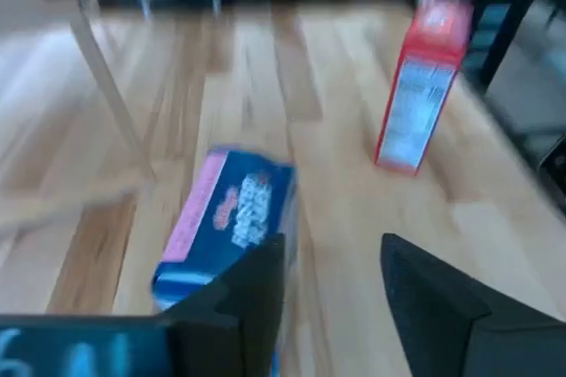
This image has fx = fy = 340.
Input: Tell me which way, left or right, the TCP should go for the box at [226, 226].
Output: left
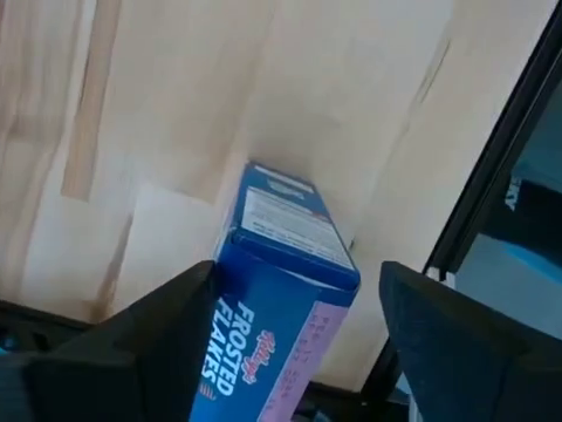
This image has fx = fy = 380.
Input: Tell me which way, left or right, the TCP should go for the black frame rail at [500, 176].
Output: right
